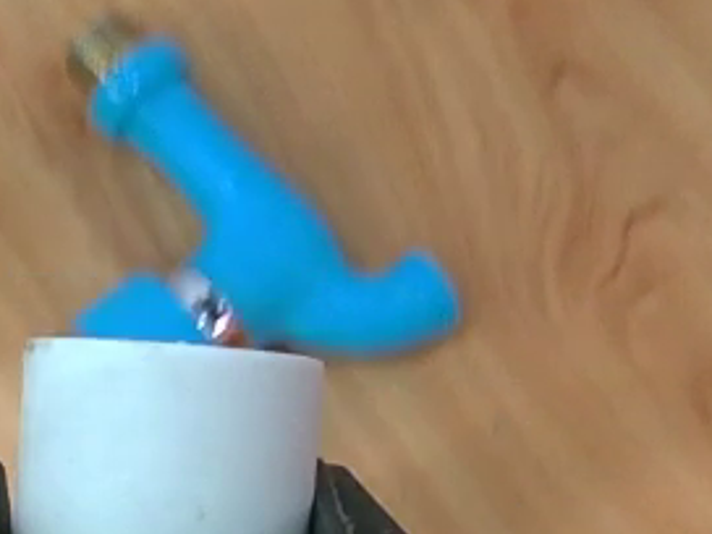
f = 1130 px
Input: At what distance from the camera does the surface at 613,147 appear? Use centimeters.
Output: Estimated at 29.0 cm.
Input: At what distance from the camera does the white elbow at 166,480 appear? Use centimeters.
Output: Estimated at 10.8 cm.
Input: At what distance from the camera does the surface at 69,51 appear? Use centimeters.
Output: Estimated at 26.7 cm.
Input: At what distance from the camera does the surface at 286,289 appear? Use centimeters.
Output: Estimated at 25.3 cm.
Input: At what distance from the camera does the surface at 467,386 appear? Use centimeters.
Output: Estimated at 27.5 cm.
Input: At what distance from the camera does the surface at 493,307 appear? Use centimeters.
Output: Estimated at 28.0 cm.
